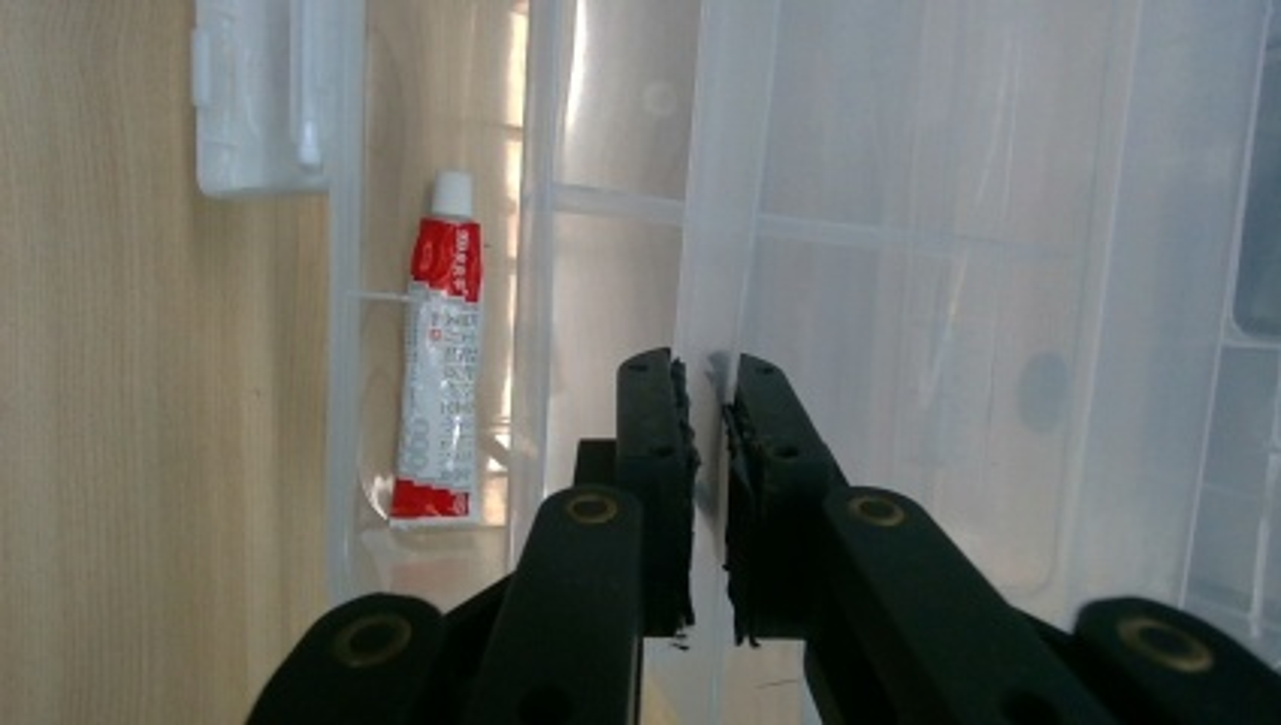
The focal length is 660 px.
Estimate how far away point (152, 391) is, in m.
0.218
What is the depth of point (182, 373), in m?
0.221
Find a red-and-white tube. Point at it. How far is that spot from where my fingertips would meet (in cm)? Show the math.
Where the fingertips would meet: at (691, 400), depth ≈ 11.2 cm
Red-and-white tube: at (439, 370), depth ≈ 23.5 cm
Ahead = object depth − fingertip depth = 23.5 − 11.2 = 12.3 cm
Right of the fingertips ≈ -8.0 cm
Down from the fingertips ≈ -0.4 cm
Distance = √(ahead² + right² + down²) = √(12.3² + (-8.0)² + (-0.4)²) = 14.7 cm
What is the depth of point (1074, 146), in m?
0.215
